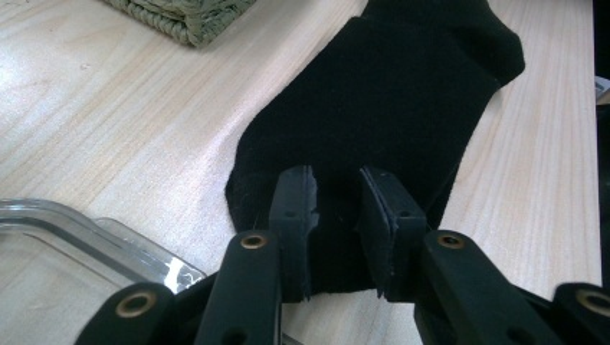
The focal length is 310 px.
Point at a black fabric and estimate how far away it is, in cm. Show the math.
Position in the image: (380, 108)
Edge pixels: (309, 65), (446, 198)
Size in the image = sqrt((446 - 309)^2 + (198 - 65)^2) = 191 px
Real size: about 8.0 cm
Distance = focal length * real size / size in the image = 310 * 8.0 / 191 = 13.0 cm
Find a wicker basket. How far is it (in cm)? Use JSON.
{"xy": [193, 20], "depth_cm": 12.8}
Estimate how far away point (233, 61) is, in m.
0.144
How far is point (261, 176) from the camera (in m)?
0.095
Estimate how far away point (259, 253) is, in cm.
6.5
